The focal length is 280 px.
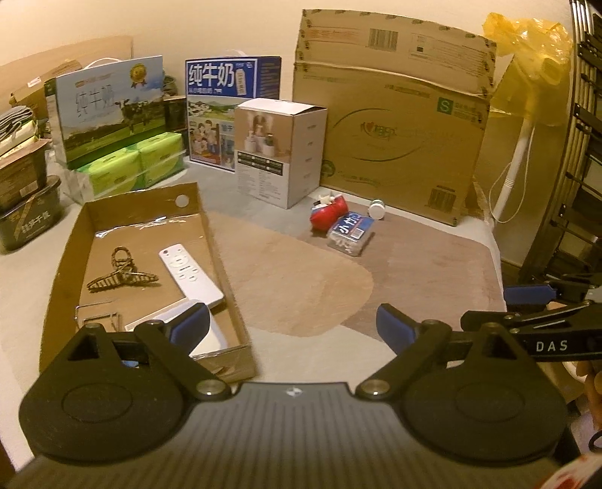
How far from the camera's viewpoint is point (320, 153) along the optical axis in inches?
22.09

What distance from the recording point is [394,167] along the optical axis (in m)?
0.519

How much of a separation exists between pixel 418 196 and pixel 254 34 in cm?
111.1

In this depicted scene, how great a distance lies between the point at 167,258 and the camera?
1.209 feet

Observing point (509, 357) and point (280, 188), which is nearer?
point (509, 357)

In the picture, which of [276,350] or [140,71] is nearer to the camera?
[276,350]

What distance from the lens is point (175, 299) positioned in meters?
0.324

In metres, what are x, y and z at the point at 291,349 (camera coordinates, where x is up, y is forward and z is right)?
(-0.121, 0.289, -0.003)

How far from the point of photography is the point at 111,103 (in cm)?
44.4

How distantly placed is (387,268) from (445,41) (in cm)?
41.9

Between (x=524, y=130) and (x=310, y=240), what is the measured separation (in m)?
0.851

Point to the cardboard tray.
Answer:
(210, 241)

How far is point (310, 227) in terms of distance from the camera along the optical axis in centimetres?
48.2

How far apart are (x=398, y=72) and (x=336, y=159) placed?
22.7 centimetres

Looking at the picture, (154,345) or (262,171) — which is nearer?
(154,345)

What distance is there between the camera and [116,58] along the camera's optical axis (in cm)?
122.8

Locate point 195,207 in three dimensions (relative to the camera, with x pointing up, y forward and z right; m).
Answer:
(0.054, 0.478, -0.175)

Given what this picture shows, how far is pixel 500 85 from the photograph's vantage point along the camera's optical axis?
0.589 m
